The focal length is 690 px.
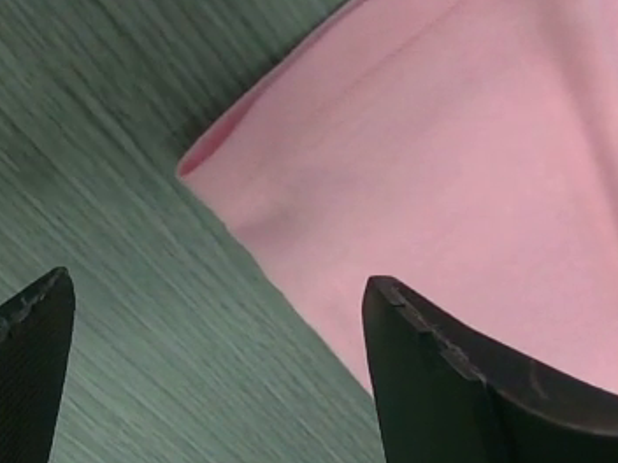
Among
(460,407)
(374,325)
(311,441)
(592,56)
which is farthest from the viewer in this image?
(311,441)

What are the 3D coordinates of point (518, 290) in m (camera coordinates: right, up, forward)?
(0.065, -0.018, 0.224)

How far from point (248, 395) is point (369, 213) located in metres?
0.07

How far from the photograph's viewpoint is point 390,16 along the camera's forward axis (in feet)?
0.57

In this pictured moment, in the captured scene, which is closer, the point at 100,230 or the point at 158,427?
the point at 100,230

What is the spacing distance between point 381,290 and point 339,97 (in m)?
0.06

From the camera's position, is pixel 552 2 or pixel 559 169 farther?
pixel 559 169

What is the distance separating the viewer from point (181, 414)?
0.20 m

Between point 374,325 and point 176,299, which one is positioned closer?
point 374,325

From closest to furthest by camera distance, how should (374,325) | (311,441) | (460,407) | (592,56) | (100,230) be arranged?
(460,407) → (374,325) → (100,230) → (592,56) → (311,441)

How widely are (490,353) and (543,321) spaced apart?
138 mm

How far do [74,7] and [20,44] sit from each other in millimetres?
15

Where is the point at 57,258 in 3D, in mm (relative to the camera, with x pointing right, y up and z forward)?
(-64, -7, 171)

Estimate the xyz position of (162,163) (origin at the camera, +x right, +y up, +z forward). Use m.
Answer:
(-0.037, 0.017, 0.170)

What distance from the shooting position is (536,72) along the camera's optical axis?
0.20 metres

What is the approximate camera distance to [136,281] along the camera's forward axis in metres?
0.18

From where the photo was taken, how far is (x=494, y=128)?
0.648ft

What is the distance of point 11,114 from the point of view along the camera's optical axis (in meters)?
0.15

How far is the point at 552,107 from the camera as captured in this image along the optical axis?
0.20 metres

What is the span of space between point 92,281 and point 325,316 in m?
0.07

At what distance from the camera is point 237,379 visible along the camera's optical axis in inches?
8.02

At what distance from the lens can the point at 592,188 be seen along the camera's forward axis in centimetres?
21.7
